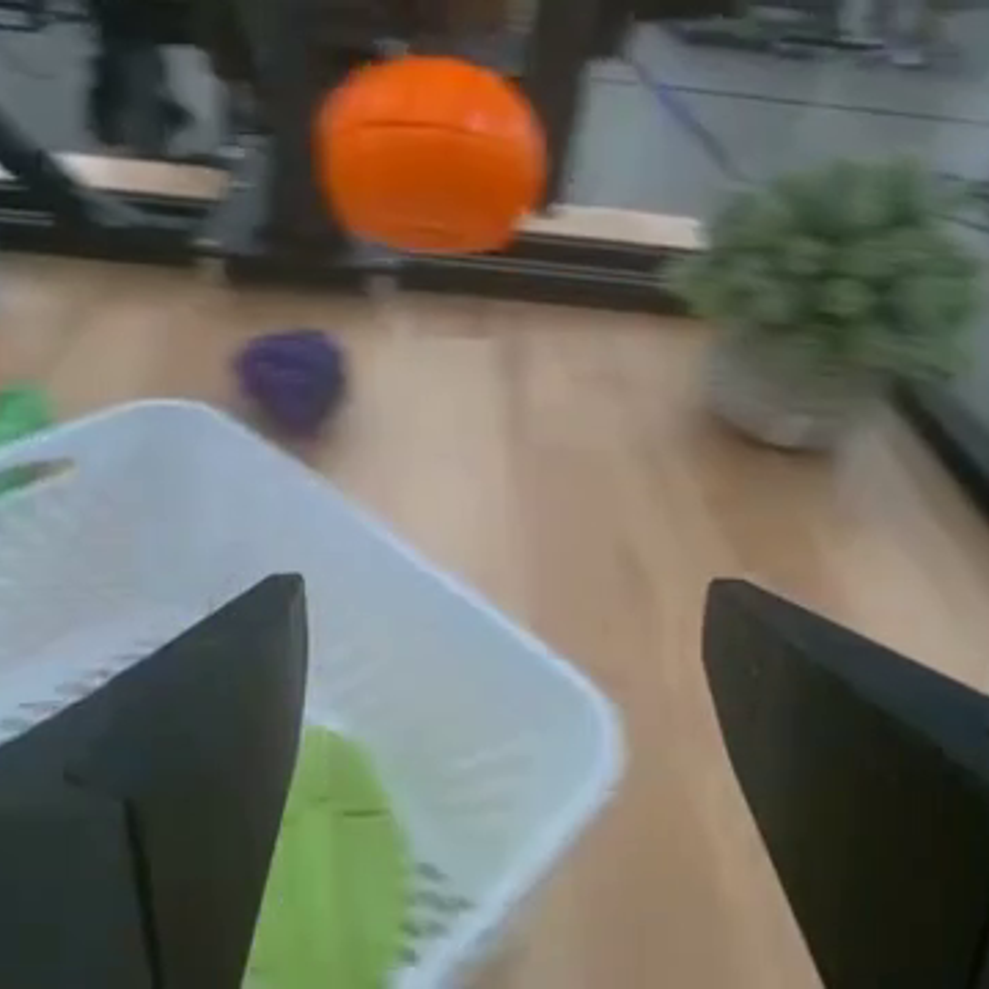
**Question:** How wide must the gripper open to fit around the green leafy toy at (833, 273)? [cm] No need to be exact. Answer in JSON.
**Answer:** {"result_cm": 10}

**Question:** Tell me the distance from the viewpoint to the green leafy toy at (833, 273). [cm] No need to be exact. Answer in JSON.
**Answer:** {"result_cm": 41}

